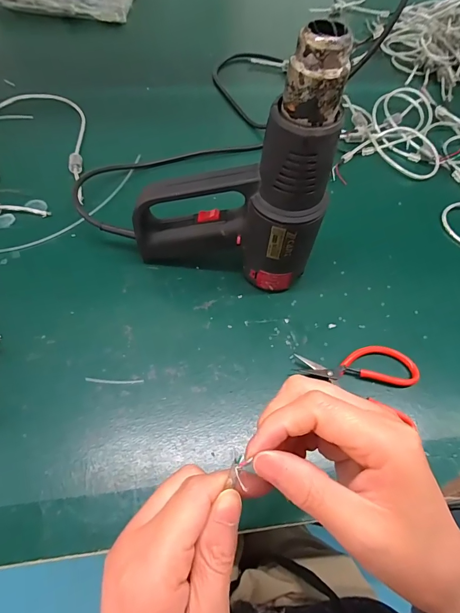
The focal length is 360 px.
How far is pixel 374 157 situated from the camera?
0.505 metres

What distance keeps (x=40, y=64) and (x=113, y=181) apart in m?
0.326

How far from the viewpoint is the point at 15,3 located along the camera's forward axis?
672 mm

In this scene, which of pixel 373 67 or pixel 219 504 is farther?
pixel 373 67

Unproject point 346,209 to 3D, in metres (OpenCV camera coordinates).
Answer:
(0.150, -0.126, 0.459)

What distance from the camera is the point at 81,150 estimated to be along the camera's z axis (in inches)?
18.95

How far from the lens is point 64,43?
0.642 meters

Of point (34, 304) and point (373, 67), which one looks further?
point (373, 67)

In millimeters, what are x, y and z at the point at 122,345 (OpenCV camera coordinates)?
(-105, 38, 347)

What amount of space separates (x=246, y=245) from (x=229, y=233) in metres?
0.021

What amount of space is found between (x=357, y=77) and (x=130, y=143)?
1.421 ft

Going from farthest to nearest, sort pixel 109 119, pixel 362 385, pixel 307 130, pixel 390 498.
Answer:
1. pixel 109 119
2. pixel 362 385
3. pixel 307 130
4. pixel 390 498

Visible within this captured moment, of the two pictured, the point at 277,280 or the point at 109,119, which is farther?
the point at 109,119

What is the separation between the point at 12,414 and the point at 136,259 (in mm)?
191

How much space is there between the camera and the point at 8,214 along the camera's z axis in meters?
0.424

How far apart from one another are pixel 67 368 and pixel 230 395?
0.155 meters

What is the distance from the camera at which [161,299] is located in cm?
37.5

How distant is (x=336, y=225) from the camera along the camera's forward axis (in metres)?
0.440

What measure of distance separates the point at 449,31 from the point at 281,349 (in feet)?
2.155

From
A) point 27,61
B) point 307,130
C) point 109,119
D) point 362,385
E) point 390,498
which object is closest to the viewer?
point 390,498

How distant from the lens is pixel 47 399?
0.315 meters

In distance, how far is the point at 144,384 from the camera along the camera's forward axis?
1.075ft

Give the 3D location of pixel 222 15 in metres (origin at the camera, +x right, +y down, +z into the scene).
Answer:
(-0.016, -0.598, 0.728)
